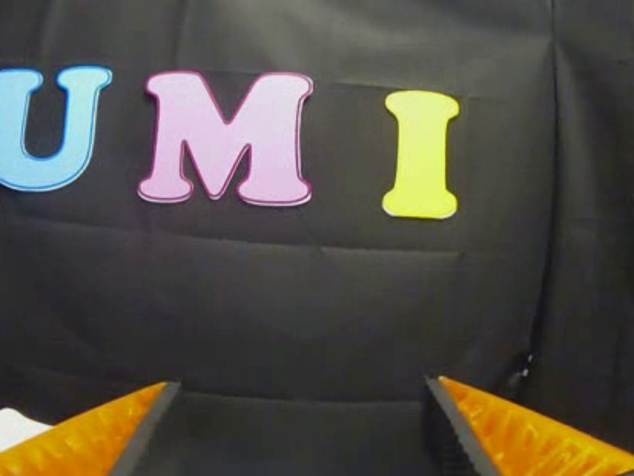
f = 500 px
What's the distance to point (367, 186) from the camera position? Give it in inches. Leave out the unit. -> 41.8
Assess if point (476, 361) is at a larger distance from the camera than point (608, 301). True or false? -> True
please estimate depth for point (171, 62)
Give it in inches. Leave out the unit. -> 40.1
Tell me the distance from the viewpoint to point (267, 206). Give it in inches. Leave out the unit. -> 41.3
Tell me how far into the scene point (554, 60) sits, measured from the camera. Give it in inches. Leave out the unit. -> 42.5
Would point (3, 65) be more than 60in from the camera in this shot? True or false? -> False
